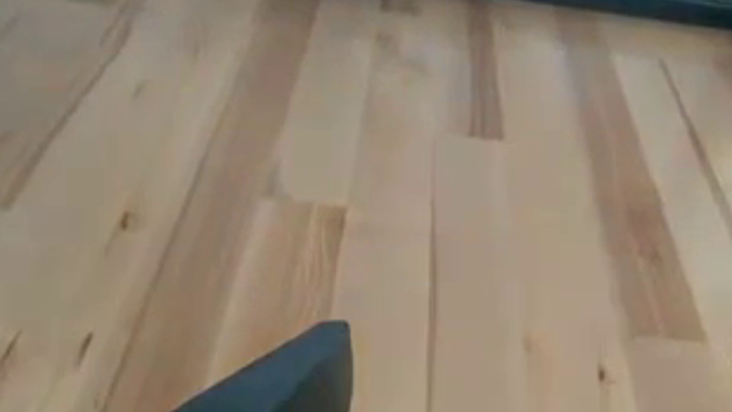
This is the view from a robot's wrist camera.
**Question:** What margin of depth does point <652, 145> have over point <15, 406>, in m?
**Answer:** Estimated 0.171 m.

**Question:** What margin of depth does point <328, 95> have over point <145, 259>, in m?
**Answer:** Estimated 0.122 m.

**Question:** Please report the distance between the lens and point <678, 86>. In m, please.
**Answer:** About 0.536 m from the camera.

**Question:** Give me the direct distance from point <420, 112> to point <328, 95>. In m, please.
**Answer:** 0.058 m or so.

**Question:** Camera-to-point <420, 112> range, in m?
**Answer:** Roughly 0.481 m from the viewpoint.

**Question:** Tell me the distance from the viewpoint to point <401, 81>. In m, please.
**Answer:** Around 0.508 m.

